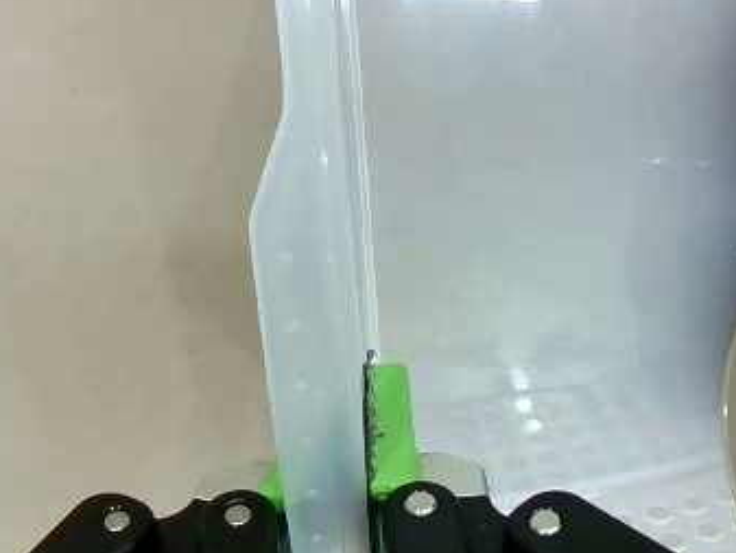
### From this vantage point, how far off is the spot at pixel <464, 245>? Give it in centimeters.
~19.6 centimeters

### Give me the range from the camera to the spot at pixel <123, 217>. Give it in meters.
~0.197 meters

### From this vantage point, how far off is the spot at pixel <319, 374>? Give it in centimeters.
~11.3 centimeters

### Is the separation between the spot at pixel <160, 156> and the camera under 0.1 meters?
no

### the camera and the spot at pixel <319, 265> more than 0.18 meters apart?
no

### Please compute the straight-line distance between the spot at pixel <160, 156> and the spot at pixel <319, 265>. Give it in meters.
~0.095 meters

